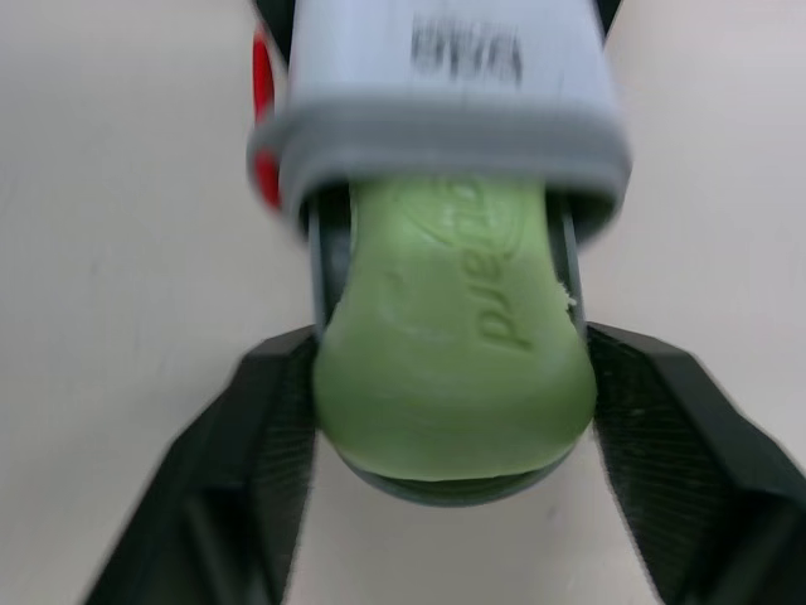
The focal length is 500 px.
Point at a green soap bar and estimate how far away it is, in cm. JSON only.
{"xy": [455, 372], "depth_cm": 7.6}
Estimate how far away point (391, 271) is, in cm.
8.0
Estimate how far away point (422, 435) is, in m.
0.075
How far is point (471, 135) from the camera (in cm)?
7.9
